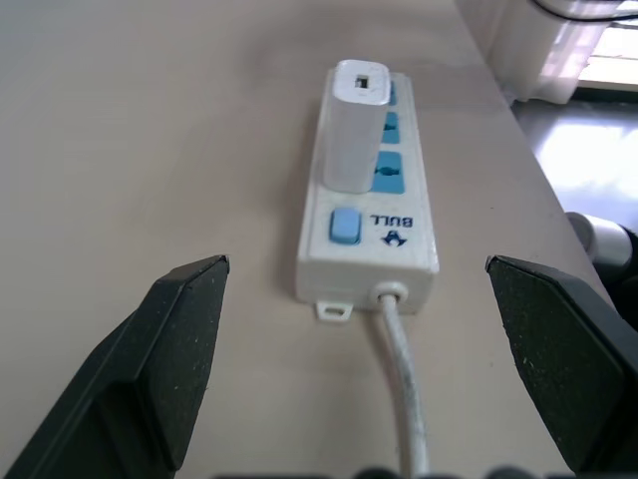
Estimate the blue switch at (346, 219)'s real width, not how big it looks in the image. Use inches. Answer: 0.4 inches
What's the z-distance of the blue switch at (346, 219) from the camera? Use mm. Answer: 151 millimeters
